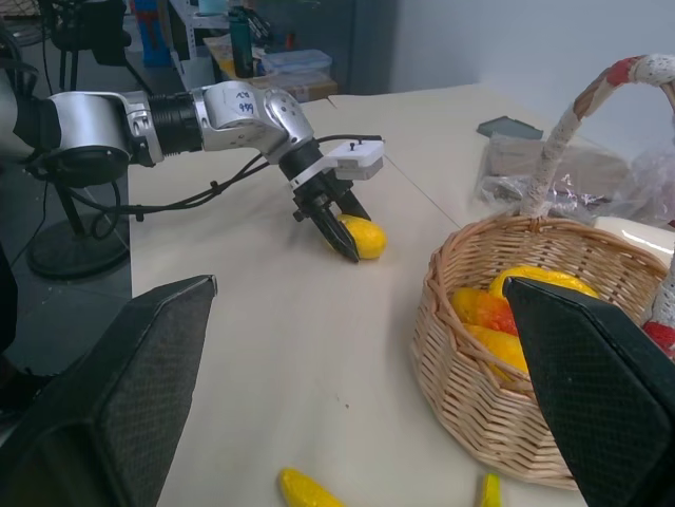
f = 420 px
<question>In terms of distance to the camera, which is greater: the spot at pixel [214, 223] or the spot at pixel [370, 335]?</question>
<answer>The spot at pixel [214, 223].</answer>
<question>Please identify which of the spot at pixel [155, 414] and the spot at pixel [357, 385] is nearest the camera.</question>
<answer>The spot at pixel [155, 414].</answer>
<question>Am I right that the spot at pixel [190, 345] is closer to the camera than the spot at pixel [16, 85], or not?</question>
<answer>Yes.</answer>
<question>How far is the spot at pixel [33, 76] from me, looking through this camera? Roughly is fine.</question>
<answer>314 millimetres.</answer>
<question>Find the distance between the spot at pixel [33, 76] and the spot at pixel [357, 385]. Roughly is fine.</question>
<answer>350 millimetres.</answer>
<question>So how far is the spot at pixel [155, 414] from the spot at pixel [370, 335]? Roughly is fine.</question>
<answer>332 millimetres.</answer>
